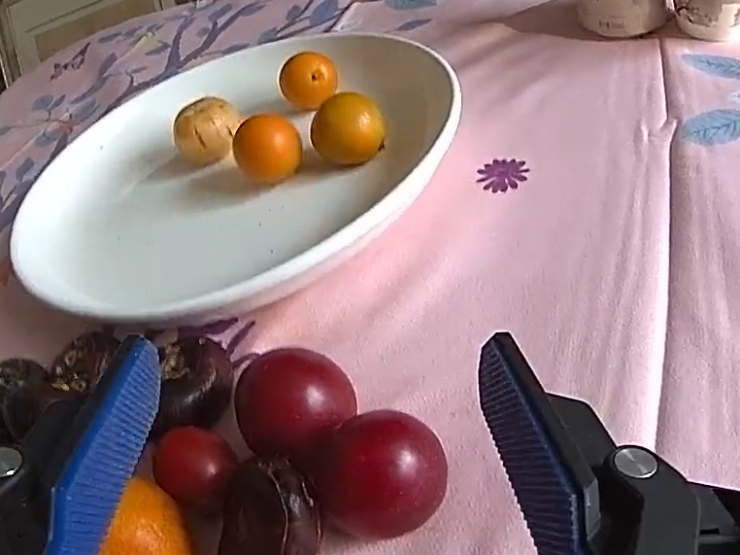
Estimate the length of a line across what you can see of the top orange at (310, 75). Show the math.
Real size ≈ 3.5 cm
Edge pixels: (285, 98), (330, 59)
Apparent size = √((330 - 285)² + (98 - 59)²) = 60 px
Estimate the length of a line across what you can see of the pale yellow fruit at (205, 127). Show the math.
Real size ≈ 4.1 cm
Edge pixels: (193, 164), (215, 97)
Apparent size = √((215 - 193)² + (164 - 97)²) = 71 px
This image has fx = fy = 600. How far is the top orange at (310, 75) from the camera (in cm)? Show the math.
Distance from the camera = focal length × real size / apparent size = 600 × 3.5 / 60 = 35.0 cm
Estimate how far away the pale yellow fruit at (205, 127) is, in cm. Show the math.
Distance from the camera = focal length × real size / apparent size = 600 × 4.1 / 71 = 34.6 cm
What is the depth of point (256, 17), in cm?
56.6
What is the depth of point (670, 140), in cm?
25.3
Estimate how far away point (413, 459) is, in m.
0.148
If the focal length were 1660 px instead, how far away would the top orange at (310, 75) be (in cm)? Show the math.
Distance from the camera = focal length × real size / apparent size = 1660 × 3.5 / 60 = 96.8 cm
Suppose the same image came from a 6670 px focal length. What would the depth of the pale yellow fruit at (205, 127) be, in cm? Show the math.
Distance from the camera = focal length × real size / apparent size = 6670 × 4.1 / 71 = 385.2 cm
